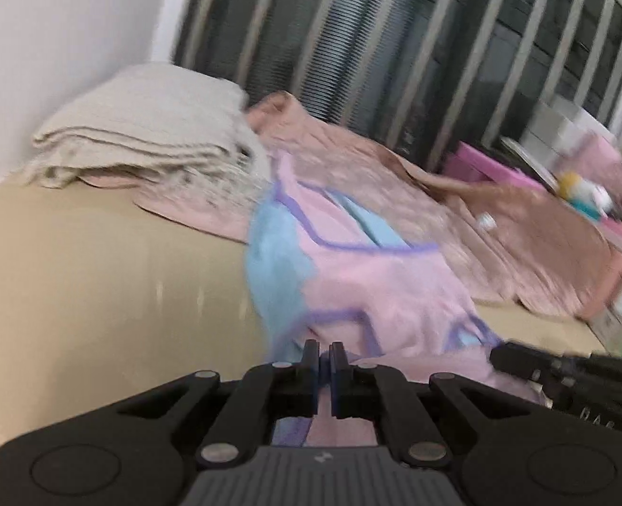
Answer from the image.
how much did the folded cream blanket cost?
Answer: can't tell from the photo
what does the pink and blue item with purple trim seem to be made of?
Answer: it looks like it's made of soft fabric.
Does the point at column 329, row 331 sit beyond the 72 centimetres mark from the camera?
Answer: No
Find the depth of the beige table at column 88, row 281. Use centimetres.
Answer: 25.6 centimetres
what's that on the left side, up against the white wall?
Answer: it's a folded cream or off-white blanket or cloth.
